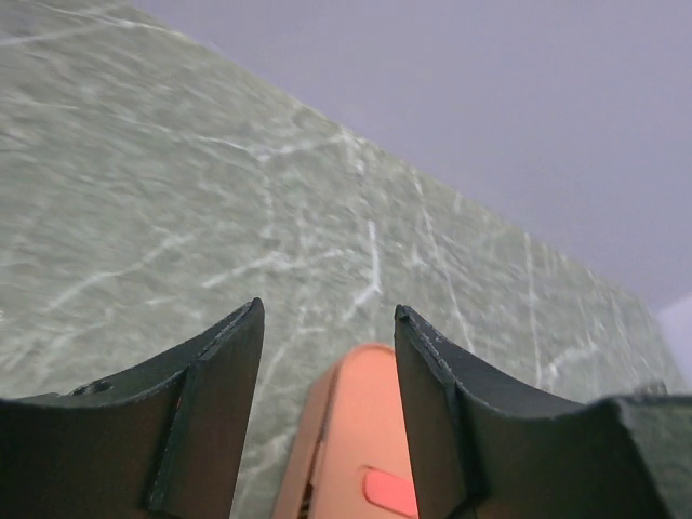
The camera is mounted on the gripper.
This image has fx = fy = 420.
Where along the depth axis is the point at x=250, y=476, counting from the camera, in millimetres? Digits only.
266

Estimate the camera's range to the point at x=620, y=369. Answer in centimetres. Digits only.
61

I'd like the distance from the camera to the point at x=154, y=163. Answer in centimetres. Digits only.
37

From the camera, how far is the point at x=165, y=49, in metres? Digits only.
0.48

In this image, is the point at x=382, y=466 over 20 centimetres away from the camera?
yes

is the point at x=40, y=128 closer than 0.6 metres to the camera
yes

